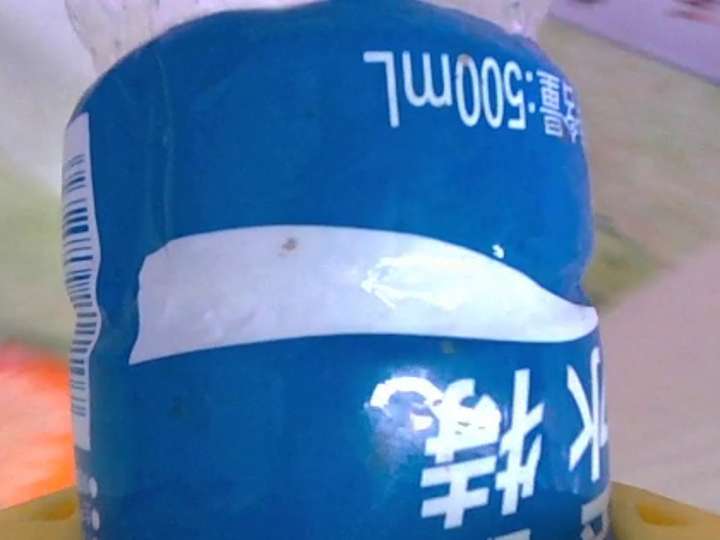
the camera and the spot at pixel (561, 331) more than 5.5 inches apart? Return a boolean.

false

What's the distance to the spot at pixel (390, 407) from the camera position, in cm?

Somewhere near 5.4 centimeters.

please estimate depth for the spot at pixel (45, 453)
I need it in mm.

That's 218 millimeters.

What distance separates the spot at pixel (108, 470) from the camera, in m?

Maybe 0.059 meters.

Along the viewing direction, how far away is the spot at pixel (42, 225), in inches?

Its depth is about 12.2 inches.

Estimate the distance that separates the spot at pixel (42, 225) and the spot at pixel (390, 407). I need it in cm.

I'd say 29.9 centimeters.

